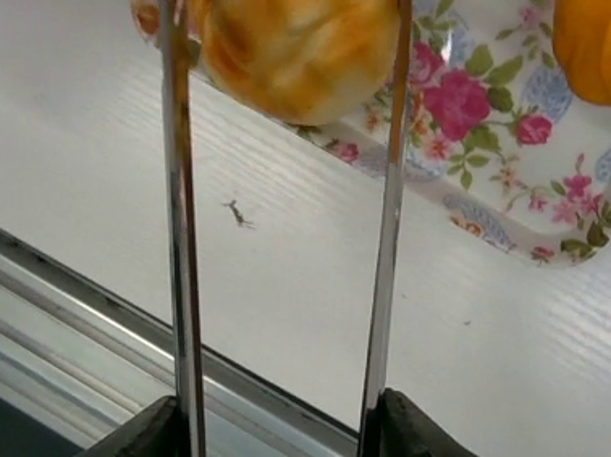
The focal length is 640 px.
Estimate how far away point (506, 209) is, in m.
0.255
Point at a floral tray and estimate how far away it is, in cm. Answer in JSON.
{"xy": [537, 171], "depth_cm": 24.6}
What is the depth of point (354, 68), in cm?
21.0
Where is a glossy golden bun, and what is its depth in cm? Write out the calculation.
Pixel: (293, 7)
Opposite edges: (198, 28), (398, 28)
Apparent size = 398 - 198 = 200 px
Actual size ≈ 6.6 cm
Distance from the camera = focal length · actual size / apparent size = 640 · 6.6 / 200 = 21.1 cm
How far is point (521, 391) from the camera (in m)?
0.286
